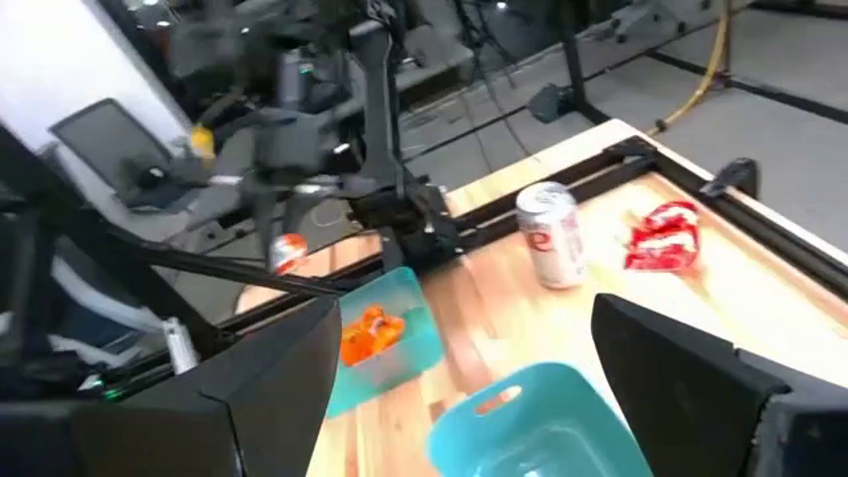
How far must the end effector travel sideways and vertically to aim directly at the big teal bin at (554, 435)? 102 mm to the right, 253 mm down
Moving forward 280 mm along where it's aimed, does the hand stay short of the big teal bin at (554, 435)? (Y/N) N
